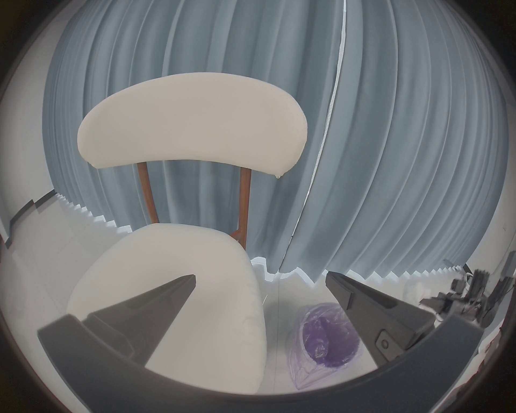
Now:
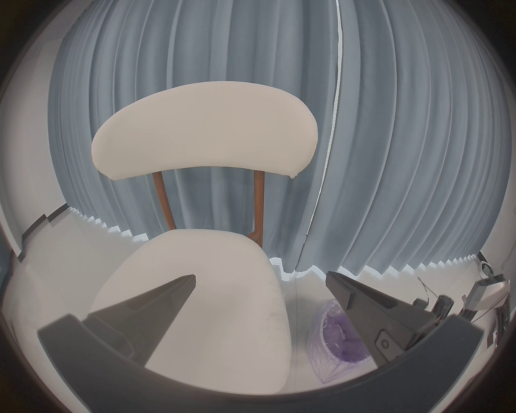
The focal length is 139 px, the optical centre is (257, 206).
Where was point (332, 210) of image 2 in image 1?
[319, 213]
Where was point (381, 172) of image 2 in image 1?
[371, 178]
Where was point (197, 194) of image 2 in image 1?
[184, 188]
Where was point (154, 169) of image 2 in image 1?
[140, 159]
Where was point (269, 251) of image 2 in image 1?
[253, 250]
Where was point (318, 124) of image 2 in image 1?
[309, 125]
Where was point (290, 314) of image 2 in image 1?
[272, 315]
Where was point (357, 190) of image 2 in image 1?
[345, 195]
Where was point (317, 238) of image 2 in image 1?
[303, 240]
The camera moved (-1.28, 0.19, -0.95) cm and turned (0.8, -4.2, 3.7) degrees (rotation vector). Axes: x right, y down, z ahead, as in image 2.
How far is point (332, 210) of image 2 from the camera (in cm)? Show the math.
Match in image 1: (319, 213)
Lens distortion: small
Without the rotation = (319, 213) rotated by (-0.8, 4.2, -3.7) degrees = (332, 211)
Shift in y = 211 - 210 = 1 px, too small to triangulate
Depth ≈ 53.6 cm
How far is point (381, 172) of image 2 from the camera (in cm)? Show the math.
Match in image 1: (371, 178)
Lens distortion: too large to triangulate
Depth ≈ 38.0 cm
